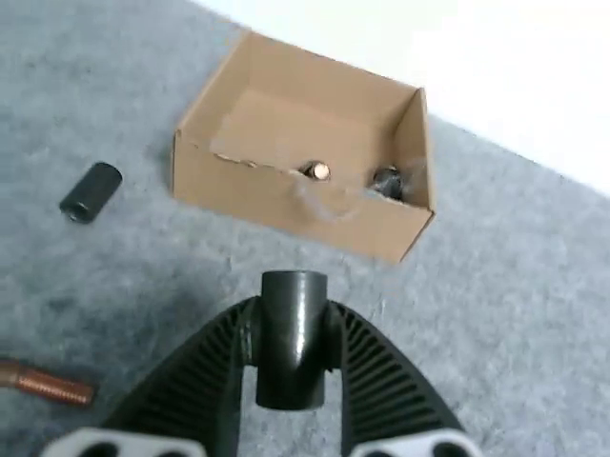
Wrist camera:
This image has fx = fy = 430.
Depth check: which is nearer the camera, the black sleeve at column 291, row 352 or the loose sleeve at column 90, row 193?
The black sleeve.
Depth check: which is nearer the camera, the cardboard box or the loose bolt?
The loose bolt.
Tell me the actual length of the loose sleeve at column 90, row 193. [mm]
38mm.
